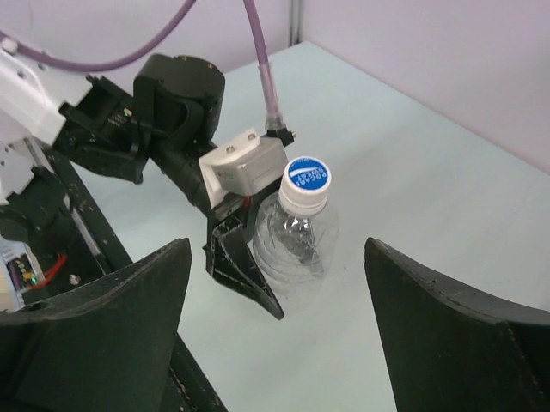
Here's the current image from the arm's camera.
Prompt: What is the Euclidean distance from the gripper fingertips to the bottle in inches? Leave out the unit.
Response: 3.0

